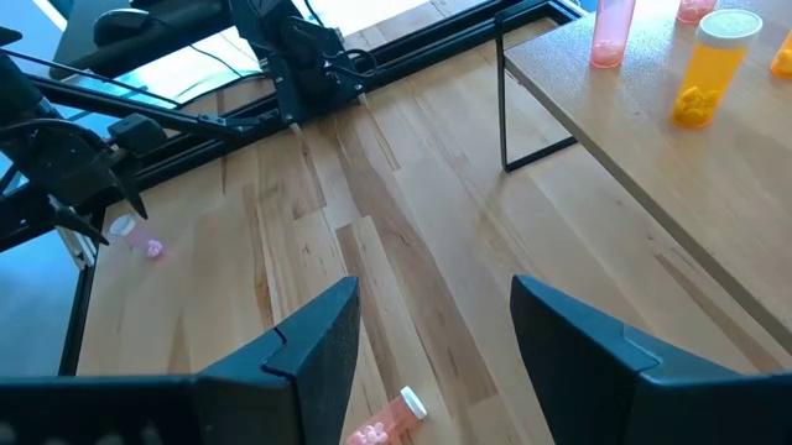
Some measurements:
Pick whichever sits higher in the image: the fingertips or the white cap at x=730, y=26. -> the white cap at x=730, y=26
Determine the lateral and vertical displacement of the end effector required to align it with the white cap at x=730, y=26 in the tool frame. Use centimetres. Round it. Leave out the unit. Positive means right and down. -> 16, -8
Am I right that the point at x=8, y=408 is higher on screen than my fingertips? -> no
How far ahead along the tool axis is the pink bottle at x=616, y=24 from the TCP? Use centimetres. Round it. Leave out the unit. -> 21
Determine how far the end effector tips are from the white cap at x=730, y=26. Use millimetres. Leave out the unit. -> 218
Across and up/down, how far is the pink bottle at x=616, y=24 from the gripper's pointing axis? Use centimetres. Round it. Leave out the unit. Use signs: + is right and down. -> 13, -9
